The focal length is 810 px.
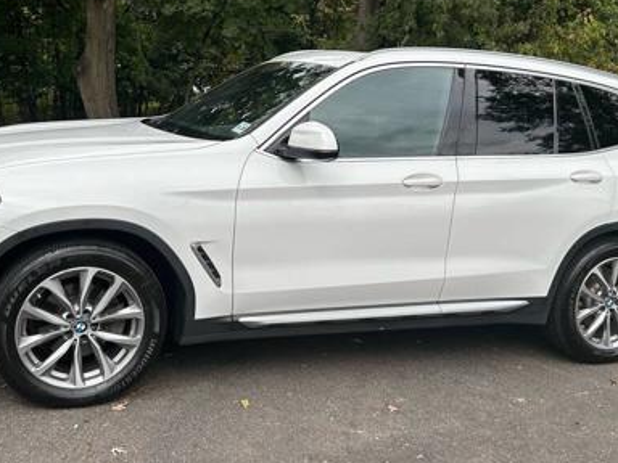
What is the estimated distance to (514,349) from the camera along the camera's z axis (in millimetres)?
5011

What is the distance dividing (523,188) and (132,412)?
7.69 ft

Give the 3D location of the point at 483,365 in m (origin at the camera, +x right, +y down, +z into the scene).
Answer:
(0.99, 0.76, 4.71)

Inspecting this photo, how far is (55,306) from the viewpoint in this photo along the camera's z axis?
12.0 ft

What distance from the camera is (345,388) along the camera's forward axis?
4238 mm

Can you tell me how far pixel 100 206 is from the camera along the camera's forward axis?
3596 millimetres

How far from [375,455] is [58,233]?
5.59 ft

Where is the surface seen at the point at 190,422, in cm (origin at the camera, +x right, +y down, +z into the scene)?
(-54, 87, 375)

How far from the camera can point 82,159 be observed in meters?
3.68

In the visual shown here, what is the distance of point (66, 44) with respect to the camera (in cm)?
2147

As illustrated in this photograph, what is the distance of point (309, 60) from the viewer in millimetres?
4659

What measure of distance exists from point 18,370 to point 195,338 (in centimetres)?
81

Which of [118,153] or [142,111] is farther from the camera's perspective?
[142,111]

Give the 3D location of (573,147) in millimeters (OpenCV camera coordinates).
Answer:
(1519, -487, 4680)

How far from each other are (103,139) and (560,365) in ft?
9.46

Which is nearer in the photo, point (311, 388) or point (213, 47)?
point (311, 388)

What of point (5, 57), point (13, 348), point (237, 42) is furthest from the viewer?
point (5, 57)

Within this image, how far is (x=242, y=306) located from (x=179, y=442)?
0.71 metres

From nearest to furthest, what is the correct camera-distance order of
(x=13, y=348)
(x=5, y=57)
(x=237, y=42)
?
1. (x=13, y=348)
2. (x=237, y=42)
3. (x=5, y=57)

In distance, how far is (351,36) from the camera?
42.7 ft

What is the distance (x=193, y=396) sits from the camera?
13.1 ft

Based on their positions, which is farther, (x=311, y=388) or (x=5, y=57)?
(x=5, y=57)

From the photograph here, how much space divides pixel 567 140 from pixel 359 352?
1.71 meters
